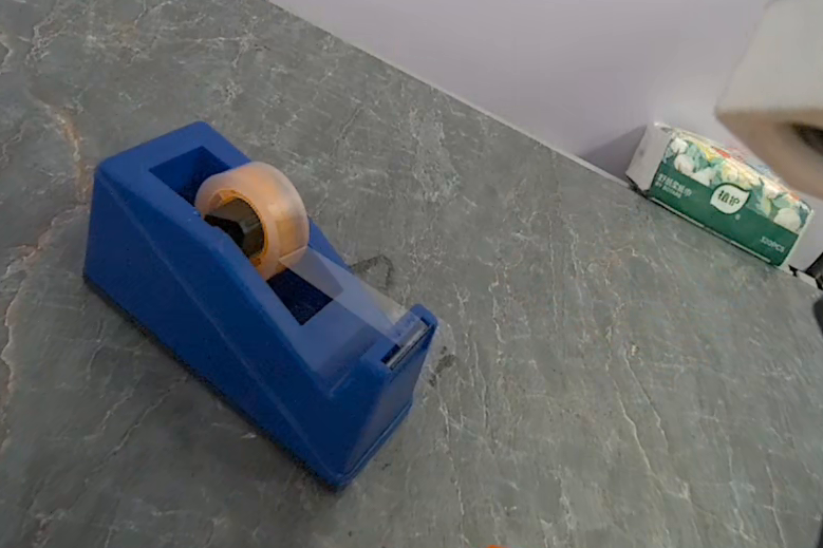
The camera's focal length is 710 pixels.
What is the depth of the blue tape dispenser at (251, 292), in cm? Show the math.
True size ≈ 8.0 cm
Endpoints: (188, 367), (313, 221)
Size in the image = √((313 - 188)² + (367 - 221)²) = 192 px
Depth = focal length · true size / size in the image = 710 · 8.0 / 192 = 29.6 cm
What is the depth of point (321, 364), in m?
0.29
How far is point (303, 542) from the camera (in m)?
0.29
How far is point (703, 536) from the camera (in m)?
0.38
